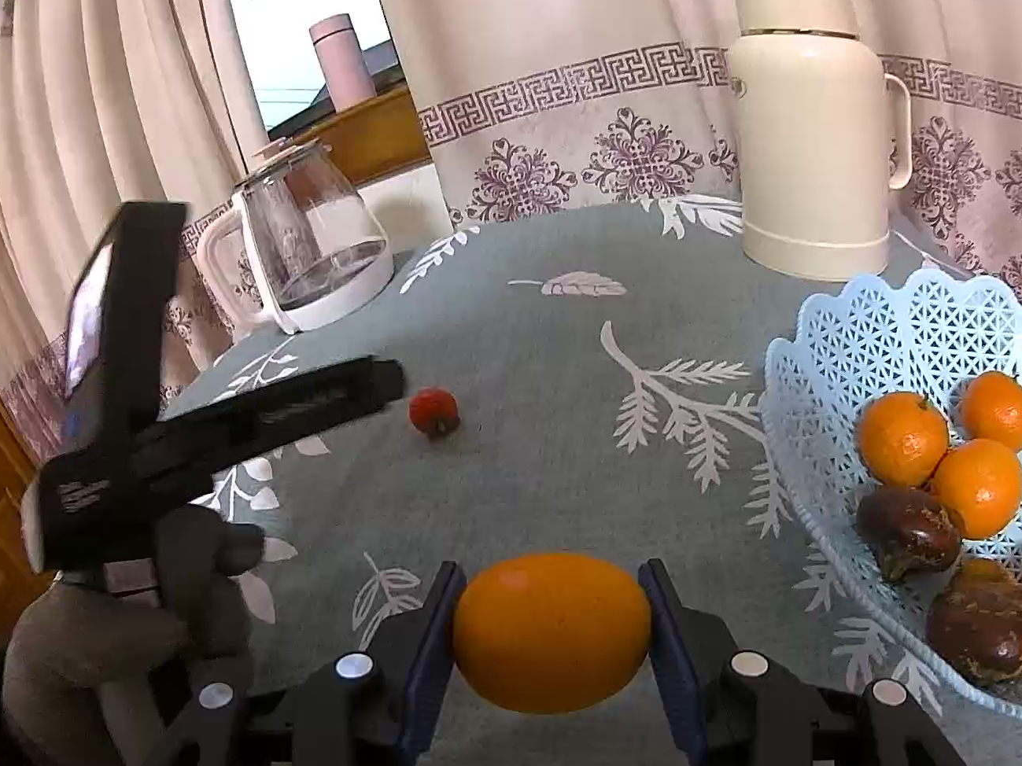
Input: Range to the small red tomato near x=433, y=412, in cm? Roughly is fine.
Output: Roughly 26 centimetres
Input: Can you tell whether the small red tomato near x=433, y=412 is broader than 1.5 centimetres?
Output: Yes
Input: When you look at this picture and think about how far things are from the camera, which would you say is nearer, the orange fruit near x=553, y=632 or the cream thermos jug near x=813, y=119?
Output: The orange fruit
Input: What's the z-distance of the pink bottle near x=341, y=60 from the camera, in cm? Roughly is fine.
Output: Roughly 47 centimetres
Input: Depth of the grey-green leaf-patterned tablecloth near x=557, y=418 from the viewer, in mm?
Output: Roughly 247 millimetres
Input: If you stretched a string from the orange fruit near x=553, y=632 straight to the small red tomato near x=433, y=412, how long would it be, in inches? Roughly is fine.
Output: Roughly 7 inches
